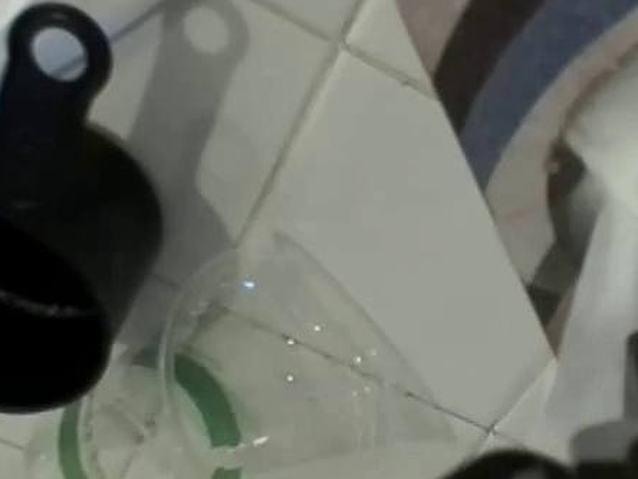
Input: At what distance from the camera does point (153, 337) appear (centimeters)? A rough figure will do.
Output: 39 centimeters
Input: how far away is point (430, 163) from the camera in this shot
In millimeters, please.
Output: 333 millimeters
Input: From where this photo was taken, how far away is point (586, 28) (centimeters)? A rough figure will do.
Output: 16 centimeters
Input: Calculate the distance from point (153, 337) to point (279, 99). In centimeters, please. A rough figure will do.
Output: 11 centimeters
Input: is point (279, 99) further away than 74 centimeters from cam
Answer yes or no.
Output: No
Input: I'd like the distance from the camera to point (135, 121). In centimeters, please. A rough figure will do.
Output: 35 centimeters
